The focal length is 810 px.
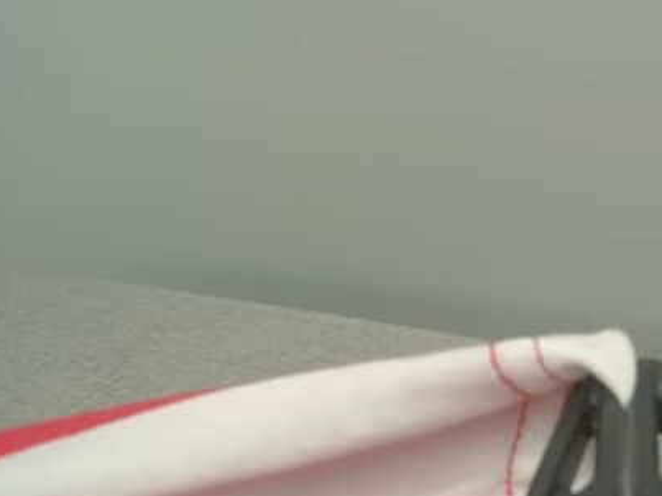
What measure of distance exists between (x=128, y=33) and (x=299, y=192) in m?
0.150

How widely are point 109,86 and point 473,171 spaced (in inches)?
11.53

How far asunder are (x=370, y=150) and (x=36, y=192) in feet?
1.262

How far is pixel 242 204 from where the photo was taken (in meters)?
0.677

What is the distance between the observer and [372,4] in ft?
1.603

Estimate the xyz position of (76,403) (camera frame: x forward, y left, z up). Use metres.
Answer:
(0.255, 0.068, -0.044)

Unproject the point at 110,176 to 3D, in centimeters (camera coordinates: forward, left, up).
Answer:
(75.2, 16.9, 5.6)

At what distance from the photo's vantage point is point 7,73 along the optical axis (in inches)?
28.93

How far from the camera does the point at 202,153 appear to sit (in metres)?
0.664

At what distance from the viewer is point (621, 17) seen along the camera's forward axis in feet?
1.313

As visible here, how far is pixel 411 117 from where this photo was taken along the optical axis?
20.68 inches

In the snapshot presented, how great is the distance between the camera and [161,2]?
0.588 m

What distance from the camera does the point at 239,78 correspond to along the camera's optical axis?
591mm

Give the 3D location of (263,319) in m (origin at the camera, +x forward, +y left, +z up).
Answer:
(0.278, 0.020, -0.023)

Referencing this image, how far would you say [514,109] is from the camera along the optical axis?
0.472 meters

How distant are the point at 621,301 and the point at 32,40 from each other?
469 millimetres
